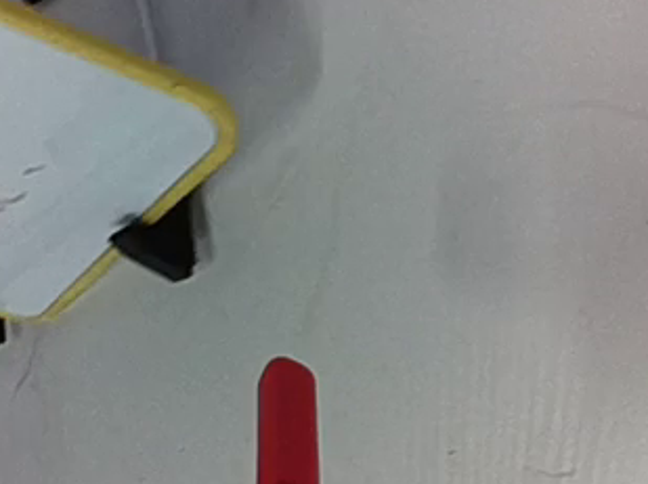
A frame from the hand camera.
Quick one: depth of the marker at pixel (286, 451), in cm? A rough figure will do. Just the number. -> 12
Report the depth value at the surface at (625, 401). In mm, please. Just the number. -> 179
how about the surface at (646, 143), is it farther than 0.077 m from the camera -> yes
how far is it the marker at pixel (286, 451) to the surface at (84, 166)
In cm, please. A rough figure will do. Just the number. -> 13
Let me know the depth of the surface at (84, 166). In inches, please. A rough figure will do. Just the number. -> 9
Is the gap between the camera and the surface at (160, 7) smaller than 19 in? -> yes
